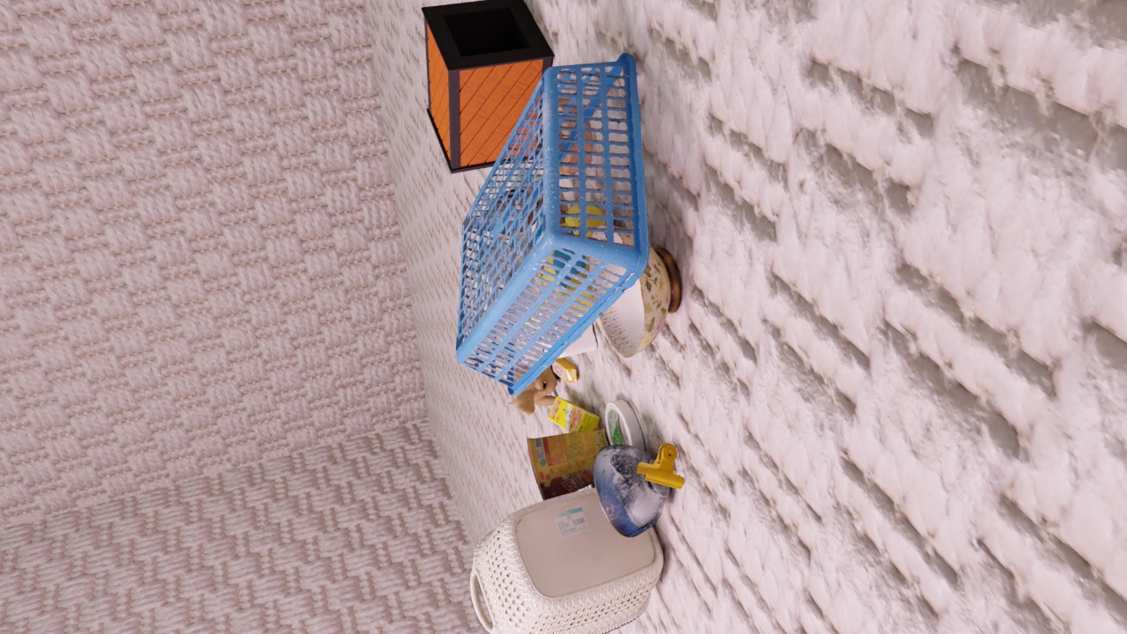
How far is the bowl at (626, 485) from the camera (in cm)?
97.9
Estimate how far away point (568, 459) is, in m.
1.10
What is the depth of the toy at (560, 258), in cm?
101.9
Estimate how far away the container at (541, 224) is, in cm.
89.0
